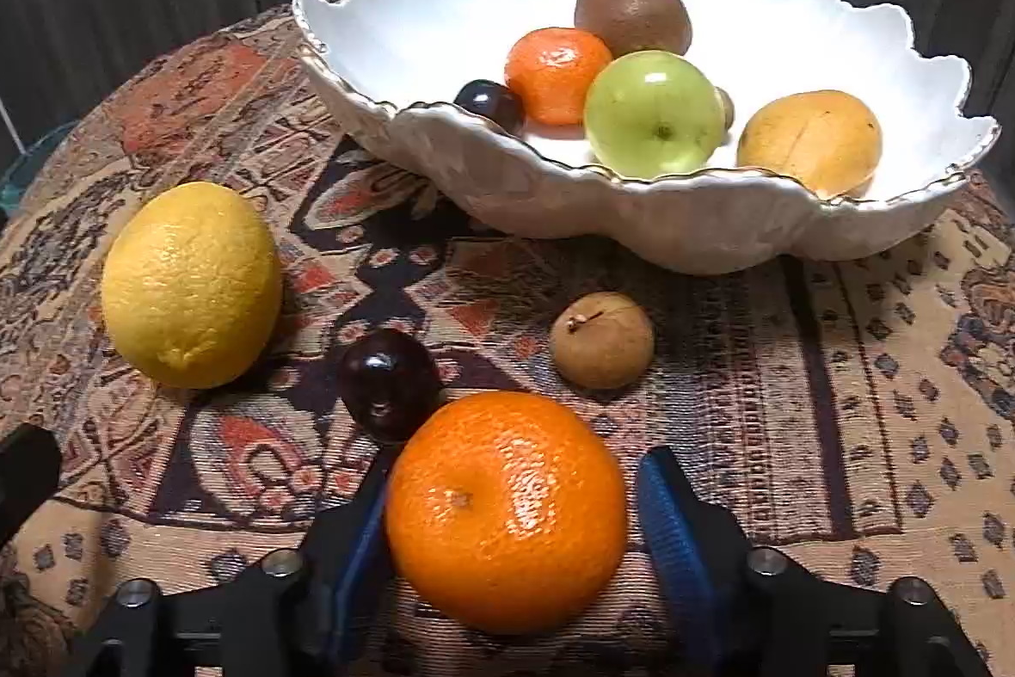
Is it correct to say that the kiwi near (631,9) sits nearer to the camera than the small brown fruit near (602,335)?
no
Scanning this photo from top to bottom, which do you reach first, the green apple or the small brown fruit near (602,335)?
the green apple
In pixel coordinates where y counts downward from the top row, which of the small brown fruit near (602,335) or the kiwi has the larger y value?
the small brown fruit
